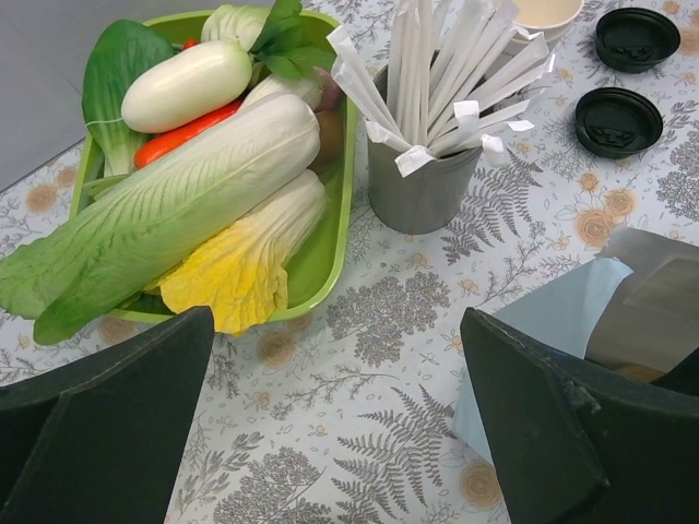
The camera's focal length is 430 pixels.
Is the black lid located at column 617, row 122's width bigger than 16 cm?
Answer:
no
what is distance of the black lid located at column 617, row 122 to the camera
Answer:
48.4 cm
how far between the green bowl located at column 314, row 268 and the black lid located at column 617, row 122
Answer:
38.3 cm
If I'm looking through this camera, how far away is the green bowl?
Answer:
46.6 cm
